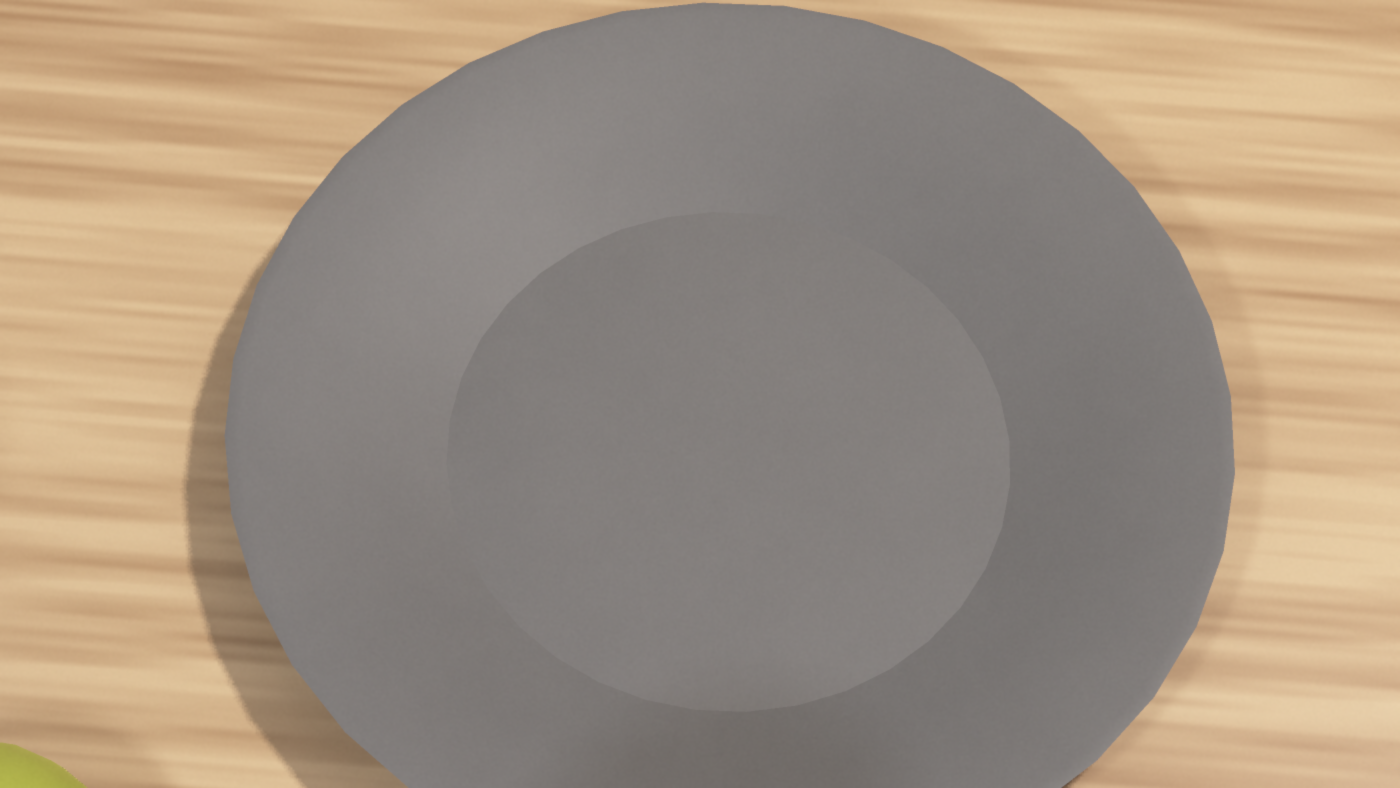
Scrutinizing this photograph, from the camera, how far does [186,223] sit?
712 millimetres

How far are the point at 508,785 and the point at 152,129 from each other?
18.2 centimetres

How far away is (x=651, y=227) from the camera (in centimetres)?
70.9

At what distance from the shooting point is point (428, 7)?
741mm

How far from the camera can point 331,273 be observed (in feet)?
2.256

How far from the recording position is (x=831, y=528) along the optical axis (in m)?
0.675

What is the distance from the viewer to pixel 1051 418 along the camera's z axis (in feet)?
2.247

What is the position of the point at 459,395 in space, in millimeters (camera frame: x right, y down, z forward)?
(-50, 0, 688)

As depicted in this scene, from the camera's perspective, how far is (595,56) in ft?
2.342

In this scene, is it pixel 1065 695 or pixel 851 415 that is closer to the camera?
pixel 1065 695

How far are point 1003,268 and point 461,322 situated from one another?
0.380 ft

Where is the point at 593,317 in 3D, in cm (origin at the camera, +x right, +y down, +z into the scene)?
(-2.3, -1.6, 69.8)

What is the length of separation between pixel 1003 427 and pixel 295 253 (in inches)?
6.00

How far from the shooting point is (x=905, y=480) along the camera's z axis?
68.1 cm

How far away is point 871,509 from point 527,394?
7.6 cm

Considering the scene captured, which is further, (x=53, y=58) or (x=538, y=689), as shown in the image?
(x=53, y=58)

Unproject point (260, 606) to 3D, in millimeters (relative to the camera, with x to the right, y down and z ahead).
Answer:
(-89, 43, 669)

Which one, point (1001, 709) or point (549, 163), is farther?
point (549, 163)

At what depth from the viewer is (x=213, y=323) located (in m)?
0.700

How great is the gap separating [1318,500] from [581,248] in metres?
0.165
